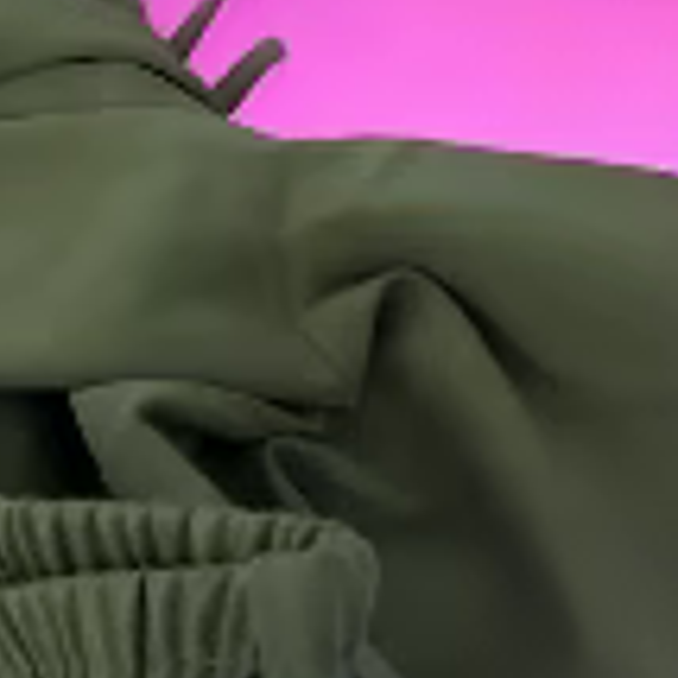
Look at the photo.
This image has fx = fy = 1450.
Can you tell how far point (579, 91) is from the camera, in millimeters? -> Roughly 417 mm
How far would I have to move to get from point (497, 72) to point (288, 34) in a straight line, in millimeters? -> Roughly 62 mm
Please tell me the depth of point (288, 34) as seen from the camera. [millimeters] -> Roughly 435 mm
